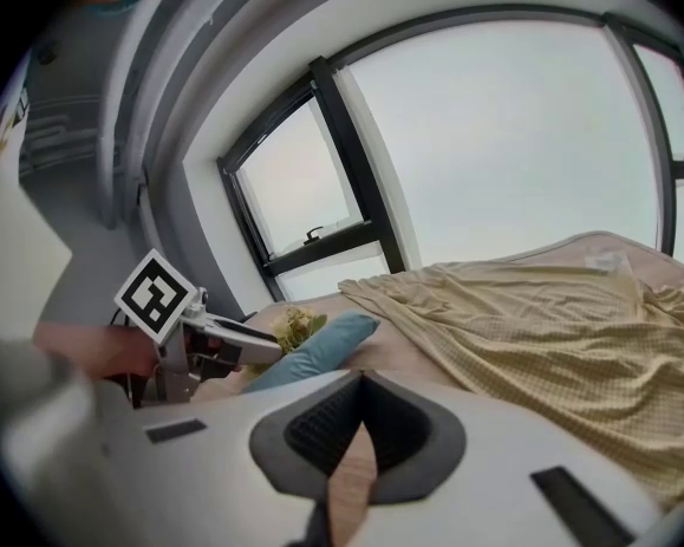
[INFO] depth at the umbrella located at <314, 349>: 0.243m.
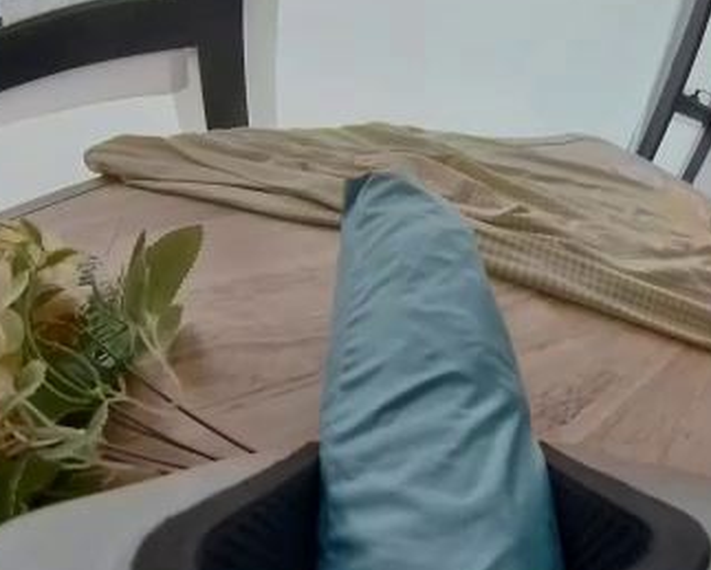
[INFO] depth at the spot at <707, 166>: 1.325m.
